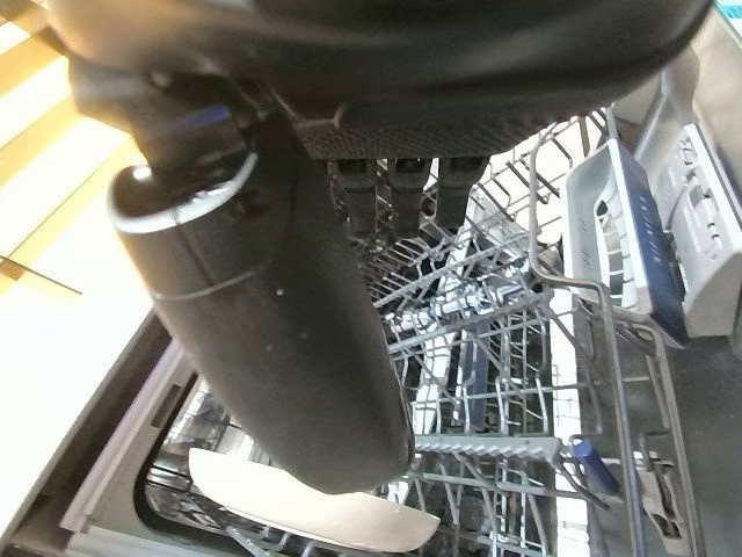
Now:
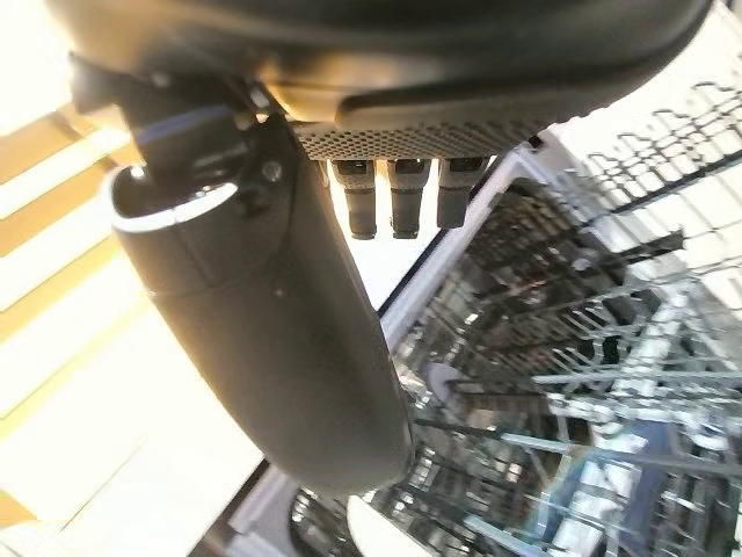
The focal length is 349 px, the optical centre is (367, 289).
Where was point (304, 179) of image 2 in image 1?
on the gripper
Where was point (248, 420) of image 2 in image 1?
on the gripper
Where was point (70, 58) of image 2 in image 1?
on the gripper
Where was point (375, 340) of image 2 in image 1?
on the gripper
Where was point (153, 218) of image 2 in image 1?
on the gripper
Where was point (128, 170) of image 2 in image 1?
on the gripper
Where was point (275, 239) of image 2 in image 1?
on the gripper
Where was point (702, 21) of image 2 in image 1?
on the gripper
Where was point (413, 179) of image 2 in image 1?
on the gripper
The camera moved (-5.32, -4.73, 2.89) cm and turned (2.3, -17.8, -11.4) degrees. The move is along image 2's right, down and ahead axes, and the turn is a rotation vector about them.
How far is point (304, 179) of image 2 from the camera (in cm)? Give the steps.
In image 1: it moves with the camera, so can't triangulate
Estimated depth ≈ 5.4 cm
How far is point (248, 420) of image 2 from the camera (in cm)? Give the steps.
In image 1: it moves with the camera, so can't triangulate
Estimated depth ≈ 6.8 cm
